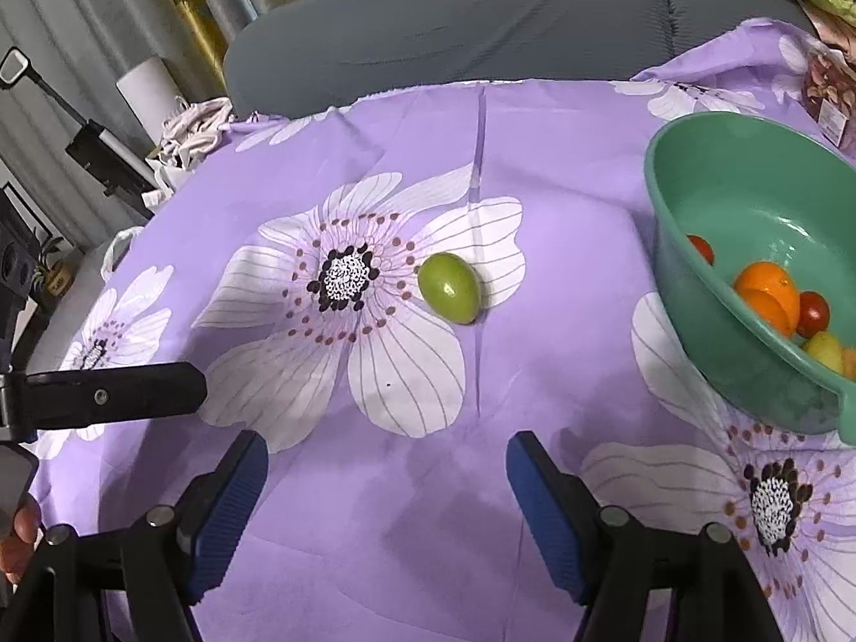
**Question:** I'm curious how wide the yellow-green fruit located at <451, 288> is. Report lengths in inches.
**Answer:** It measures about 1.7 inches.

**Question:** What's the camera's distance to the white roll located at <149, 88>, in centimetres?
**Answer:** Roughly 82.3 centimetres.

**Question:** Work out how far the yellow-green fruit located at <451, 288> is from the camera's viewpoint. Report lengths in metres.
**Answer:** Its depth is about 0.212 metres.

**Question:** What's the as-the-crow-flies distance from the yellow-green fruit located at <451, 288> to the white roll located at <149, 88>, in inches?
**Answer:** Around 46.9 inches, point to point.

